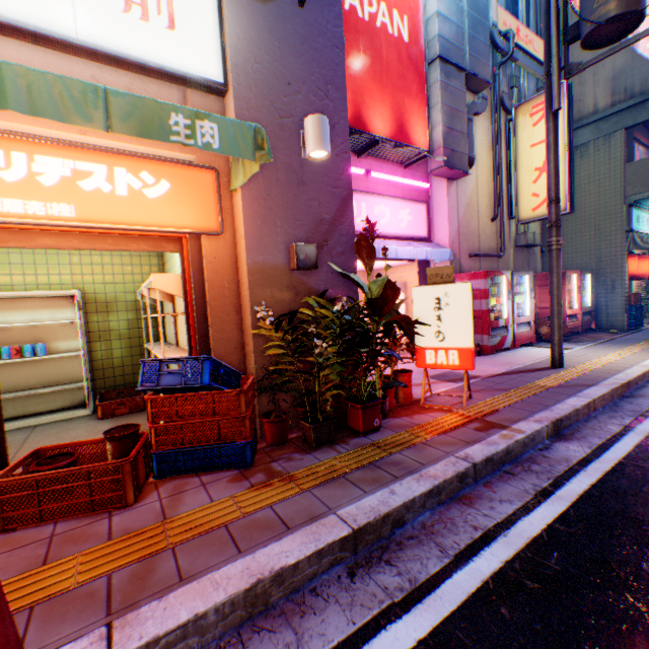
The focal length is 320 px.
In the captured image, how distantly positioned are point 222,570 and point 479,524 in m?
1.83

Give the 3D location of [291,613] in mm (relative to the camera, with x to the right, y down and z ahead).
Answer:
(-185, 1620, 1822)

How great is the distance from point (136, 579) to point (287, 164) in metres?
4.06

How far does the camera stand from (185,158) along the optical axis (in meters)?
3.69

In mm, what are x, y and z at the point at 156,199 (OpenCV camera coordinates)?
(-1762, -1315, 3406)

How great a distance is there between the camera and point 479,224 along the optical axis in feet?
30.4

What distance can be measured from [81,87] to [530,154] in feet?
35.4

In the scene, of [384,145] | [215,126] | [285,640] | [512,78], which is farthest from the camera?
[512,78]

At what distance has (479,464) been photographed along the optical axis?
297cm

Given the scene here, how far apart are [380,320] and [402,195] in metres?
5.54

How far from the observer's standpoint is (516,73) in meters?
10.2

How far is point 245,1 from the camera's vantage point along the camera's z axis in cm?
365

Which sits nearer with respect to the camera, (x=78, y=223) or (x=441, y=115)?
(x=78, y=223)

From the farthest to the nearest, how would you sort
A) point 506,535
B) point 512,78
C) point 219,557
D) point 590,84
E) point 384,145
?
point 590,84, point 512,78, point 384,145, point 506,535, point 219,557

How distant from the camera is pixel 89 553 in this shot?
2.12 metres

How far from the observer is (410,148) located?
743 centimetres

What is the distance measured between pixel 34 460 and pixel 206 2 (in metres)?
4.94

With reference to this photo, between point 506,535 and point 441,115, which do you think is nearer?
point 506,535

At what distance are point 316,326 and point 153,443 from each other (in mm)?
2208

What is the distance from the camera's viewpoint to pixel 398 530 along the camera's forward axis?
2400 millimetres

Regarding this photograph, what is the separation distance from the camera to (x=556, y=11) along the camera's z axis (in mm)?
5676

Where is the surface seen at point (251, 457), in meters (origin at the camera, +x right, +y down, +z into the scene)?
(-0.71, 1.31, 3.19)

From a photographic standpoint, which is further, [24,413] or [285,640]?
[24,413]
